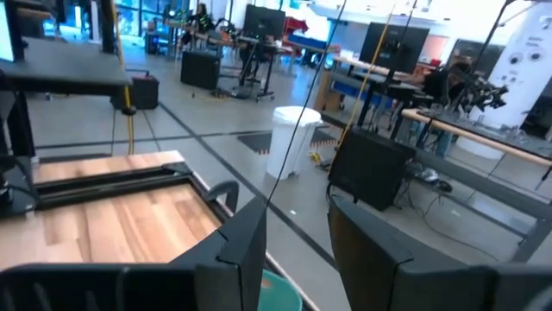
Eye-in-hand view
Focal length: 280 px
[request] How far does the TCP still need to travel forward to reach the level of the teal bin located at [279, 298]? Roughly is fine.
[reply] 8 inches
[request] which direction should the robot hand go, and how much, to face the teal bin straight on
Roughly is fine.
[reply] 0 inches to the left, 11 inches down
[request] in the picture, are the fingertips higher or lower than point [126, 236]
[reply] higher
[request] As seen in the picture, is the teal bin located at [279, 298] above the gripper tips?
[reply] no
